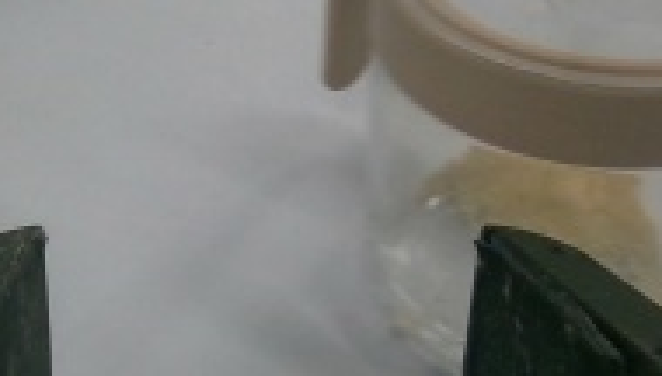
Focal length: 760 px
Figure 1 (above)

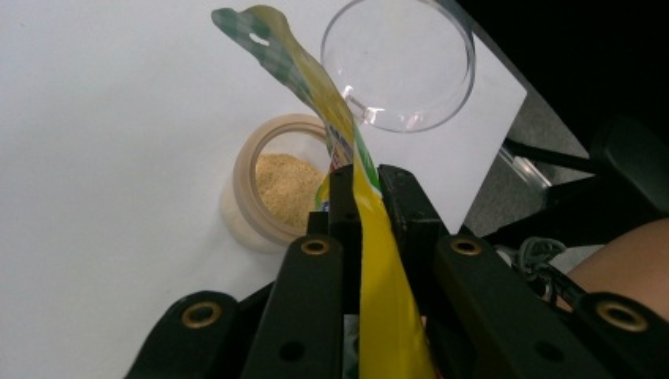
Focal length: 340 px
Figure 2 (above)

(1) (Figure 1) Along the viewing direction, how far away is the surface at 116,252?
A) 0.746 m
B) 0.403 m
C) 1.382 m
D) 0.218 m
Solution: D
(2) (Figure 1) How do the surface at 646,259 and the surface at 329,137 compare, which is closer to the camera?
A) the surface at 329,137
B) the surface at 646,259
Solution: B
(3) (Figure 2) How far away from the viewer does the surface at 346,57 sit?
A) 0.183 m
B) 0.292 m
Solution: A
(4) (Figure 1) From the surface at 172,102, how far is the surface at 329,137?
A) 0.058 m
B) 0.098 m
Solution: A
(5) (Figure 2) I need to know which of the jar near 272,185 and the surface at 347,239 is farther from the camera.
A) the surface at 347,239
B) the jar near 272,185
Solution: B
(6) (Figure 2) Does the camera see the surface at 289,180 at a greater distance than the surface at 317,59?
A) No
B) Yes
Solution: A
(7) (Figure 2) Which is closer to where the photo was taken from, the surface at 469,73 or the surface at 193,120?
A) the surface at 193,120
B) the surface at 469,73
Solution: B
